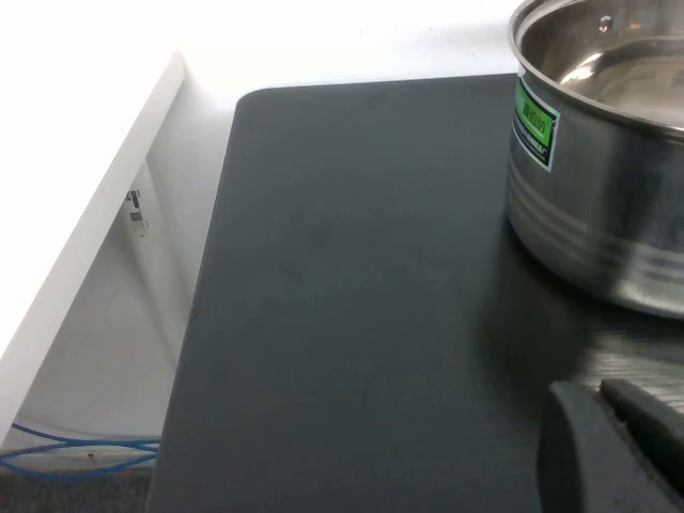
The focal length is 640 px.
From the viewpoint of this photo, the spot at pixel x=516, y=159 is 0.407 metres away.
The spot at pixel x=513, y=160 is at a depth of 0.411 metres.
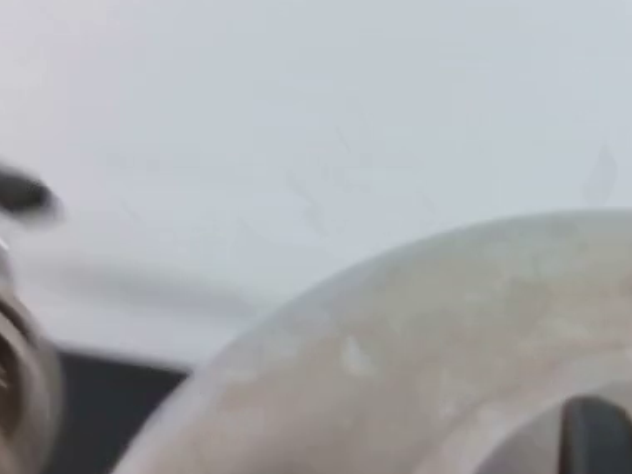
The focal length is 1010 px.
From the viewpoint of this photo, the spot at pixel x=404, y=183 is 0.524 metres away.
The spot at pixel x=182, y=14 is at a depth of 0.522 metres.
